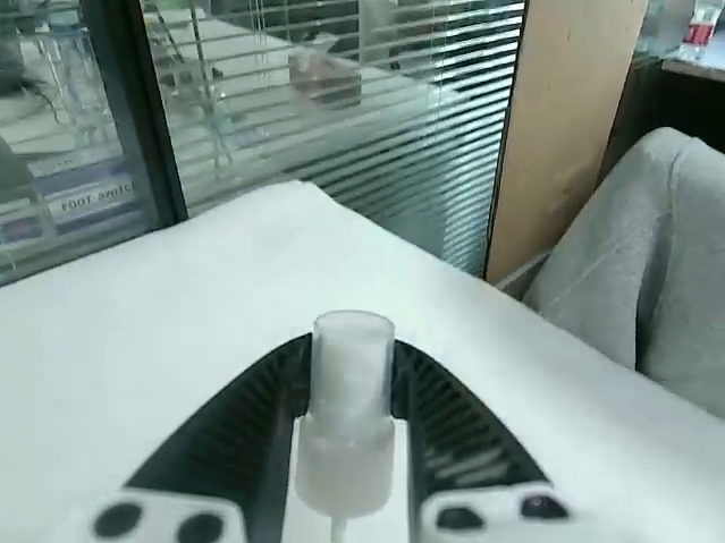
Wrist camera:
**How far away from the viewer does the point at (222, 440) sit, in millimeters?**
95 millimeters

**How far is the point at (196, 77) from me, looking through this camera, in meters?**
0.577 meters

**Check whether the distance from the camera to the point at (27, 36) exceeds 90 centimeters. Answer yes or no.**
no

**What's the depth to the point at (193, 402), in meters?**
0.404 meters

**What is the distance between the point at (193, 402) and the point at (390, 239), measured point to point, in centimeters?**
27.0 centimeters

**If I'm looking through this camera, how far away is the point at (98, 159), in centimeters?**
55.4 centimeters

